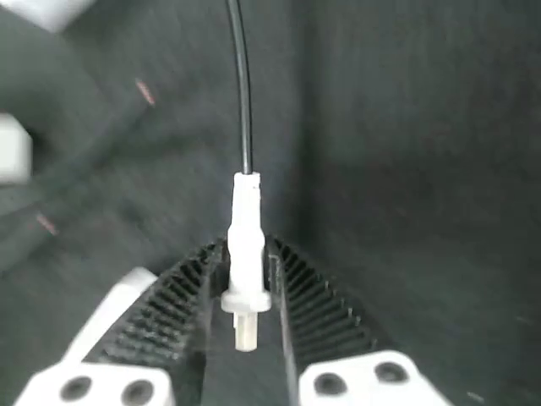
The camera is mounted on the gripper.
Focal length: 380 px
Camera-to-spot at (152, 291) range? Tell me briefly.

The depth is 4.0 inches.

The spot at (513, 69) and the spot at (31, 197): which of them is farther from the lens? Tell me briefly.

The spot at (31, 197), by depth.

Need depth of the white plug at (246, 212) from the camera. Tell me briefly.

It's roughly 4.9 inches from the lens.

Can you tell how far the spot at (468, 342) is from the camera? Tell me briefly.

5.7 inches.

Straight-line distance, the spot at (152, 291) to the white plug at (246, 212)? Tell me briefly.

Somewhere around 1.5 inches.

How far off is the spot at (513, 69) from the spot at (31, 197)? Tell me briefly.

I get 7.1 inches.

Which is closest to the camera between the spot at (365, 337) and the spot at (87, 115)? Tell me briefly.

The nearer one is the spot at (365, 337).

